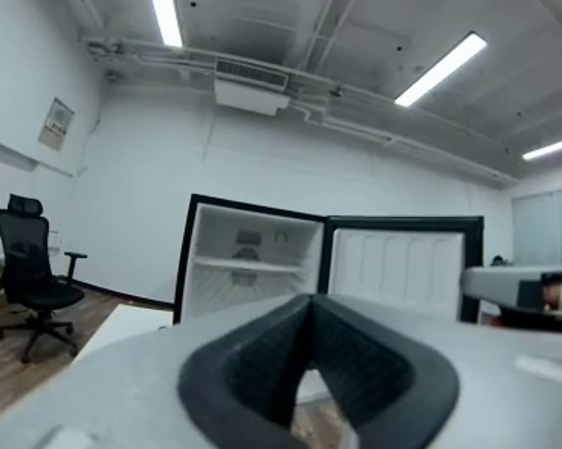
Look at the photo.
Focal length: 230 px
How much distance separates the camera from the surface at (x=243, y=229)?
a. 2.7 feet b. 4.8 feet c. 8.6 feet d. 15.4 feet
Answer:
a
Can you tell if the surface at (x=205, y=57) is more than 20 feet away from the camera?
a. Yes b. No
Answer:
b
Which would the camera see as farther away: the surface at (x=248, y=266) or the surface at (x=107, y=141)?
a. the surface at (x=107, y=141) b. the surface at (x=248, y=266)
Answer:
a
How far does the surface at (x=84, y=148) lie from the point of view of this shot?
a. 18.2 feet b. 8.4 feet
Answer:
b
I'm checking: the surface at (x=87, y=223) further than 20 feet from the camera?
a. No b. Yes
Answer:
a
the depth at the surface at (x=182, y=194)?
a. 9.2 feet b. 15.6 feet
Answer:
a
How far would I have to move to get from the surface at (x=205, y=57) to the surface at (x=243, y=229) in a straight line?
a. 9.1 feet b. 33.7 feet c. 17.5 feet
Answer:
a
